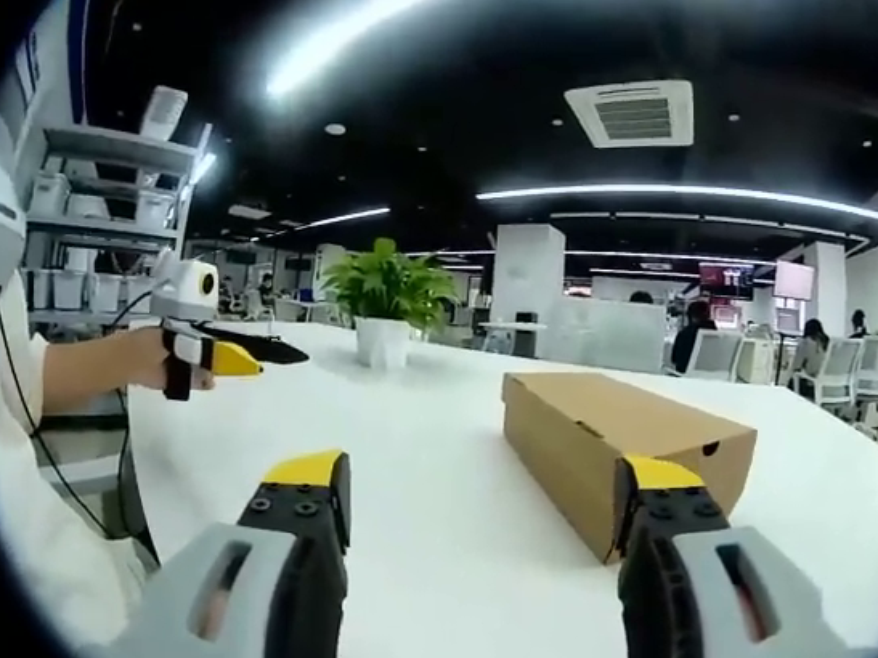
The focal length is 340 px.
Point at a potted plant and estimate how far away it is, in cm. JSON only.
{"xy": [389, 292], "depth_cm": 81.2}
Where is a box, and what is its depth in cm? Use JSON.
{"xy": [570, 422], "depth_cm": 26.6}
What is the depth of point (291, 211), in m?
4.96
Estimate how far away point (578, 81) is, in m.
2.02
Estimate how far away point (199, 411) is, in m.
0.36
